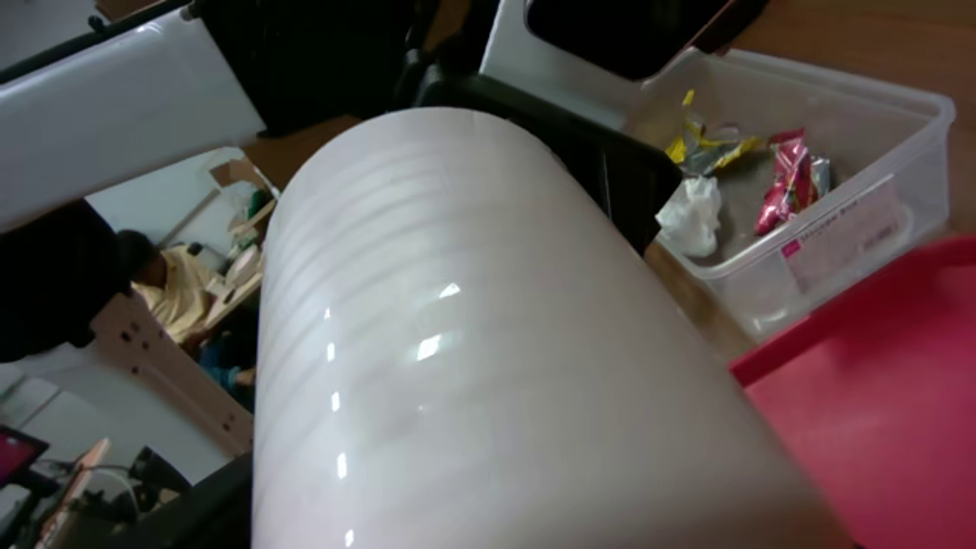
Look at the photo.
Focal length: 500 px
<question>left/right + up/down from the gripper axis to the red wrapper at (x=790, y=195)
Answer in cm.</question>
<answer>25.6 cm to the right, 4.1 cm down.</answer>
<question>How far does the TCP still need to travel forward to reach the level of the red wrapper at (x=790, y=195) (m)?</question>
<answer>0.332 m.</answer>
